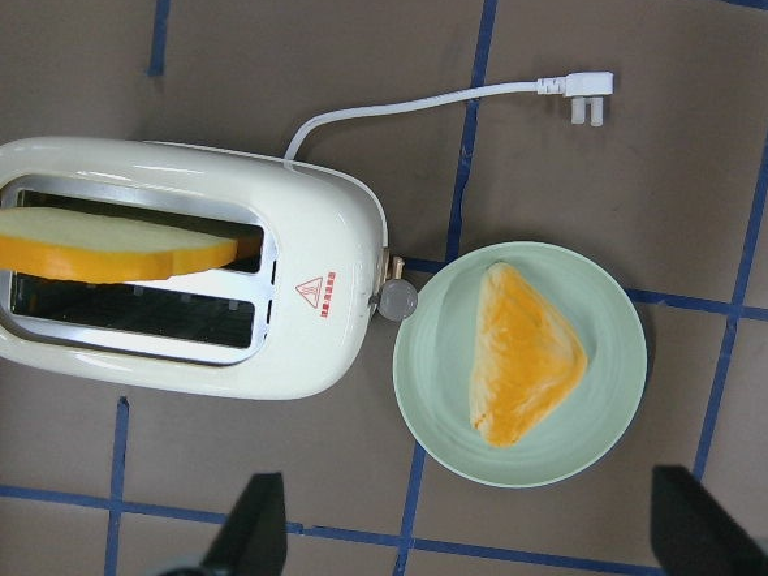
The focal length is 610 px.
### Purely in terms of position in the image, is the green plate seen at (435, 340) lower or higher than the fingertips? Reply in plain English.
In the image, the green plate seen at (435, 340) appears higher than the fingertips.

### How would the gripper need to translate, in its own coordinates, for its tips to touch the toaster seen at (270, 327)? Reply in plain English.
Estimate: 0.093 m to the left, 0.005 m up and 0.167 m forward.

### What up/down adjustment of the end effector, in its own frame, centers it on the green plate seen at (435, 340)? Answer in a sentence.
The gripper's vertical error to the green plate seen at (435, 340), expressed in its own frame, is 0.040 m down.

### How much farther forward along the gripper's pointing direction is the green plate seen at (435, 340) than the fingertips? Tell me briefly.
0.322 m from the fingertips.

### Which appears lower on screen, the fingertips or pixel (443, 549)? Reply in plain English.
In the shot, pixel (443, 549) appears lower than the fingertips.

